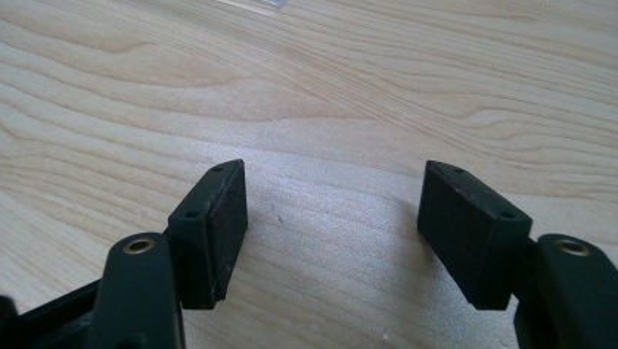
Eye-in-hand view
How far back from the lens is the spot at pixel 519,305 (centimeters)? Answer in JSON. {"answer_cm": 6.5}
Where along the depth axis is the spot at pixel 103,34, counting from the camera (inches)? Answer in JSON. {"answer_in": 6.0}
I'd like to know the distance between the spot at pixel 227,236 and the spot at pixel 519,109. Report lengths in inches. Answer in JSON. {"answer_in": 5.1}
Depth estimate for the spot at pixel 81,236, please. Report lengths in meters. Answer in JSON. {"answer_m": 0.106}
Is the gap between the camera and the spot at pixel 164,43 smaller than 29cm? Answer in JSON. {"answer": true}
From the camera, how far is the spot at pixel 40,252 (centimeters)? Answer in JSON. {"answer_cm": 10.3}
